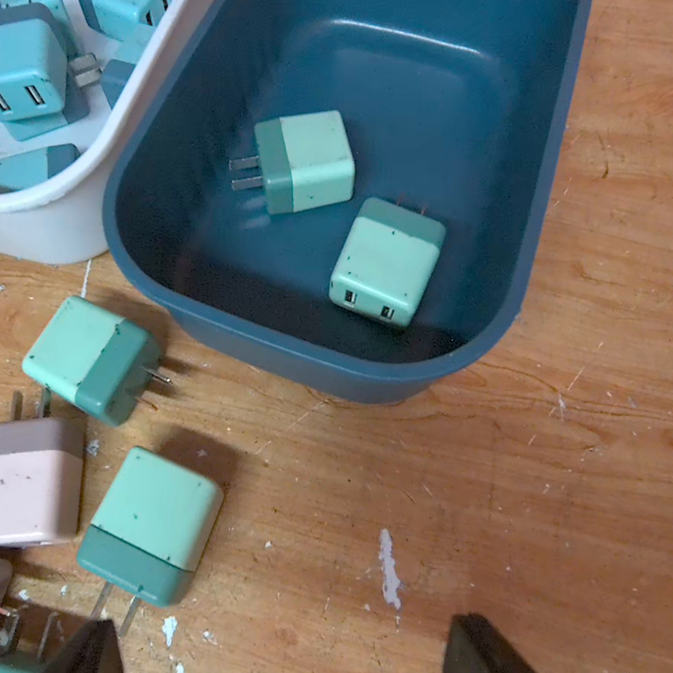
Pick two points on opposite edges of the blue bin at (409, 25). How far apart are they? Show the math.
Real size ≈ 16.4 cm
Opposite edges: (159, 92), (550, 189)
Size in the image = √((550 − 159)² + (189 − 92)²) = 403 px
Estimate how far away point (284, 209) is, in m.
0.26
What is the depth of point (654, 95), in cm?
29.2
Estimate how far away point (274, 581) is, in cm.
20.6
